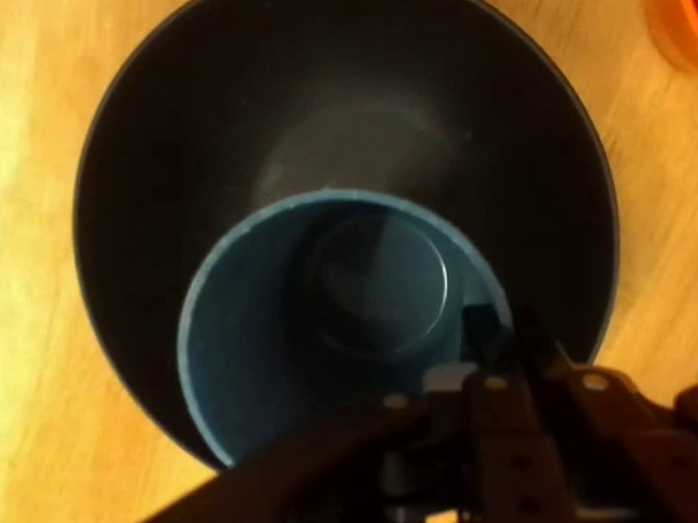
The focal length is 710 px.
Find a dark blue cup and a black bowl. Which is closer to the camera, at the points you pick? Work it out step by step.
Dark blue cup: pixel (335, 283), depth ≈ 23.1 cm
Black bowl: pixel (335, 75), depth ≈ 26.0 cm
Comparison: 23.1 < 26.0
Closer to the camera: dark blue cup
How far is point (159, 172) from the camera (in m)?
0.250
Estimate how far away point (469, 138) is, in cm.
26.0
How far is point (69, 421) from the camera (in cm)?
32.3
